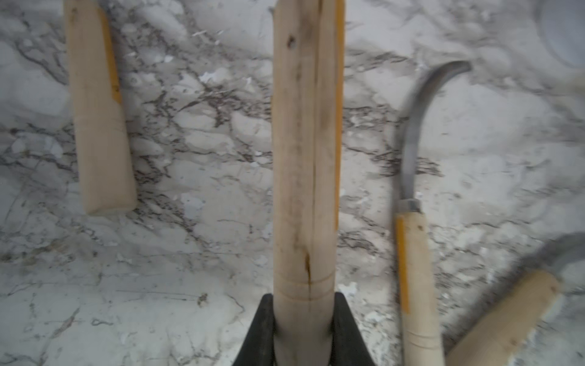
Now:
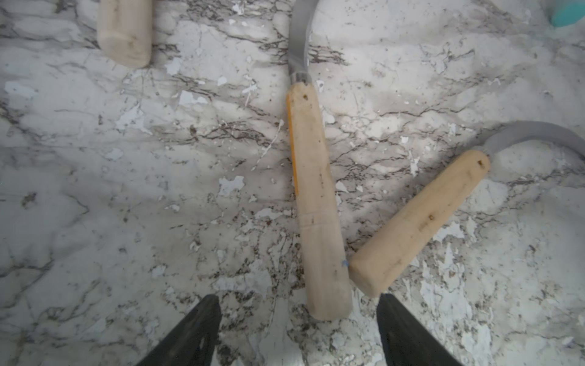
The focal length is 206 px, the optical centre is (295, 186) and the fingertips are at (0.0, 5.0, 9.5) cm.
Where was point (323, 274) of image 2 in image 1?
out of view
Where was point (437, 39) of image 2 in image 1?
[518, 148]
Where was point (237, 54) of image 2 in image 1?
[353, 166]
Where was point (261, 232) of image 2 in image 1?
[368, 332]
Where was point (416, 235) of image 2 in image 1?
[502, 358]
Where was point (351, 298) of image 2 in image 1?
out of view
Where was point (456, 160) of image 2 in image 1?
[529, 280]
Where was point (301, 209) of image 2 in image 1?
[412, 327]
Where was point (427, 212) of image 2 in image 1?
[510, 335]
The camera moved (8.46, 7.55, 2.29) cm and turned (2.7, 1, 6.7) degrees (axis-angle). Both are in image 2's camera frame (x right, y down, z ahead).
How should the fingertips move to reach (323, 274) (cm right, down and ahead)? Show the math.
In image 1: out of view, so can't triangulate
Depth ≈ 10.6 cm
Right of the camera ≈ 1.4 cm
Down from the camera ≈ 4.2 cm
Offset = (right, down, depth) − fingertips = (1.4, 4.2, 10.6) − (0.0, 5.0, 9.5) = (1.4, -0.8, 1.1) cm
Between the fingers? maybe
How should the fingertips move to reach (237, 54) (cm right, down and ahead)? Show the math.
In image 1: (353, 166)
Lens distortion: small
Without the rotation = (353, 166) rotated by (-2.7, -1, -6.7) degrees = (347, 169)
Disparity in y = 169 − 54 = 115 px
Pixels from centre = 169 − 186 = -17 px
Depth = (focal length × move down − pixels from centre × move ahead) / disparity = (206 × 7.55 − (-17) × 2.29) / 115 = (1555.3 − (-38.93)) / 115 = 1594.23 / 115 = 13.9 cm
Right of the camera ≈ -3.9 cm
Down from the camera ≈ -8.4 cm
Offset = (right, down, depth) − fingertips = (-3.9, -8.4, 13.9) − (0.0, 5.0, 9.5) = (-3.9, -13.4, 4.4) cm
Between the fingers? no
